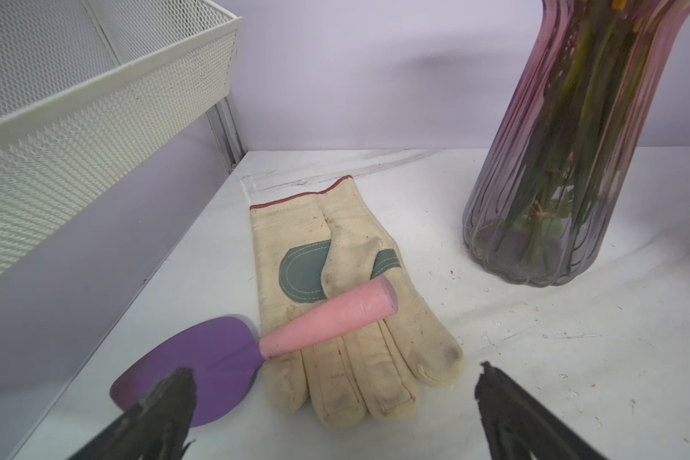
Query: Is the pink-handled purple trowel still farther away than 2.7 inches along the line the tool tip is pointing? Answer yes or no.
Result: Yes
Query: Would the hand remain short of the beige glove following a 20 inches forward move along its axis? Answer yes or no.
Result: No
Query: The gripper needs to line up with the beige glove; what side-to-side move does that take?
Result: Left by 0.7 inches
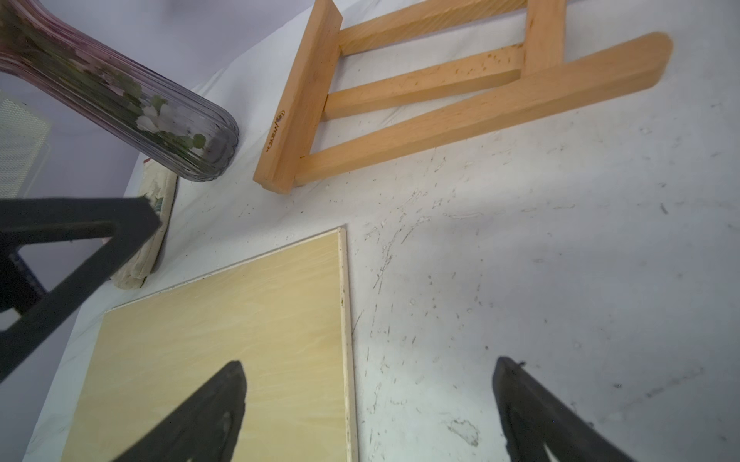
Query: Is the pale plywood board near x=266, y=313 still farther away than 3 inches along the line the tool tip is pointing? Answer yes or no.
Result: Yes
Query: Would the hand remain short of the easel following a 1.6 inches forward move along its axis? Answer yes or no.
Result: Yes
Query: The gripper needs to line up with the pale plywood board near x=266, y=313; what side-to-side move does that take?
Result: Left by 3.5 inches
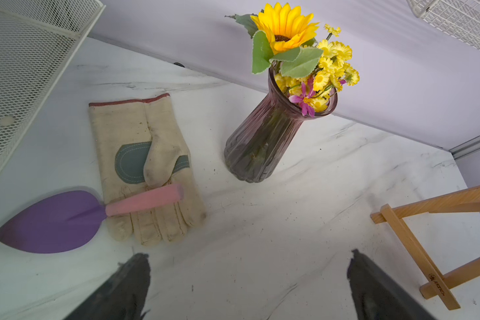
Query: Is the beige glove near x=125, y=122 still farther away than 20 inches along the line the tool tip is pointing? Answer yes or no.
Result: No
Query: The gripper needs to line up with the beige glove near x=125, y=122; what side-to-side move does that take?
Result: Left by 8.6 inches
